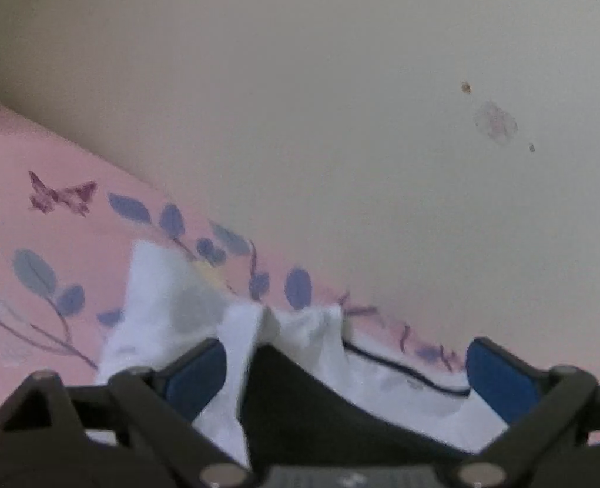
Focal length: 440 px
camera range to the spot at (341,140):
13.7 inches.
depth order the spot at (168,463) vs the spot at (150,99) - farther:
The spot at (150,99).
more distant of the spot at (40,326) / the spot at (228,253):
The spot at (228,253).
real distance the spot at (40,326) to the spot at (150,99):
8.9 inches.
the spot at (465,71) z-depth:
12.4 inches.
